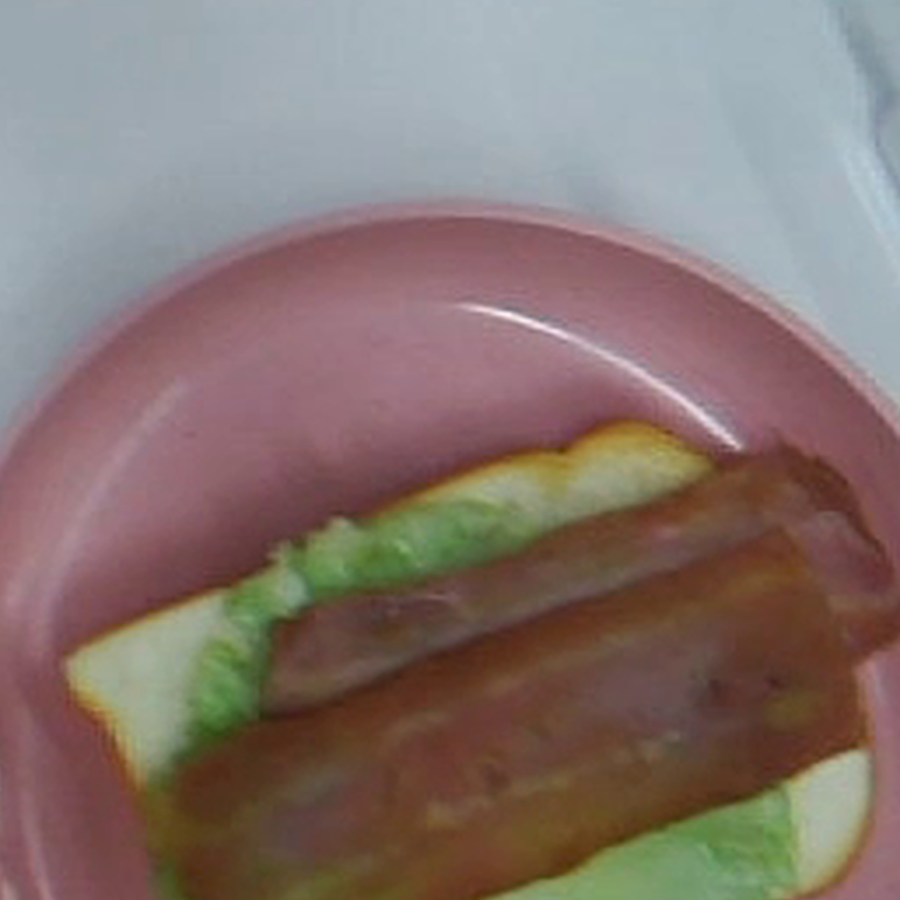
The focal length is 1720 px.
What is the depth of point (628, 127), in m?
0.357
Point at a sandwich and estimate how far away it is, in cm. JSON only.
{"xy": [495, 779], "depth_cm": 30.9}
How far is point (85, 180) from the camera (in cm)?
34.8
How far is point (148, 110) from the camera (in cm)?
35.0
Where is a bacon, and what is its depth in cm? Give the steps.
Position in the image: (337, 824)
Endpoints: (184, 890), (835, 622)
Size in pixels = √((835 − 184)² + (890 − 622)²) = 704 px
Physical size ≈ 12.6 cm
Depth = focal length × physical size ÷ size in pixels = 1720 × 12.6 ÷ 704 = 30.8 cm
